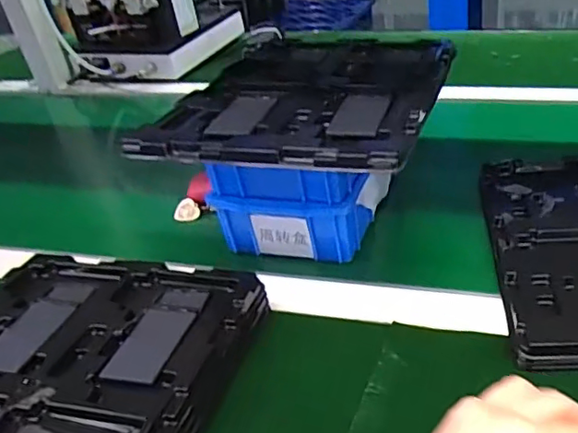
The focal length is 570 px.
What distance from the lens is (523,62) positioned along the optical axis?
89.7 centimetres

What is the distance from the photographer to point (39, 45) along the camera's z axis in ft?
3.31

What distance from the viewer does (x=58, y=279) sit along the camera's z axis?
19.86 inches

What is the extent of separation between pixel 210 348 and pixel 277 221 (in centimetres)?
15.1

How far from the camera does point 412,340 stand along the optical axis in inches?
16.38

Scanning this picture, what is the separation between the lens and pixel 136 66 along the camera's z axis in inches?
39.46

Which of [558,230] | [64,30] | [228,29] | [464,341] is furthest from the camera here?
[228,29]

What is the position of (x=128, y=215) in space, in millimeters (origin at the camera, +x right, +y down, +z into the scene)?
(-320, -2, 1264)

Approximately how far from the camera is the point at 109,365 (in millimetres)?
409

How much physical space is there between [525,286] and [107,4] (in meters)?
0.84

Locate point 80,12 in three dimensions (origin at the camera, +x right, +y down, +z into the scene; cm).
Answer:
(-32.2, -32.5, 99.7)

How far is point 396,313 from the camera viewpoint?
0.45 meters

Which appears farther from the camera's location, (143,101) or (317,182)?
(143,101)

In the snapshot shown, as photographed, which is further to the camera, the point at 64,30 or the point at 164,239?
the point at 164,239

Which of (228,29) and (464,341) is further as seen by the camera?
(228,29)

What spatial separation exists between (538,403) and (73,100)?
3.233ft

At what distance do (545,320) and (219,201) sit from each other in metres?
0.29

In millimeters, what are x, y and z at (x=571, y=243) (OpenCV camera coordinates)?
(236, 23, 447)

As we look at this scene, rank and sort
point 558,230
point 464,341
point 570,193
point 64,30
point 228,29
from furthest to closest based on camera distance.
point 228,29, point 64,30, point 570,193, point 558,230, point 464,341

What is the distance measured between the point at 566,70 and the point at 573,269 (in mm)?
551

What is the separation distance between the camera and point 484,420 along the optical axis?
24.3 centimetres

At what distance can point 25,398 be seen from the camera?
1.325ft

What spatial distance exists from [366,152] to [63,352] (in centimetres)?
25.0
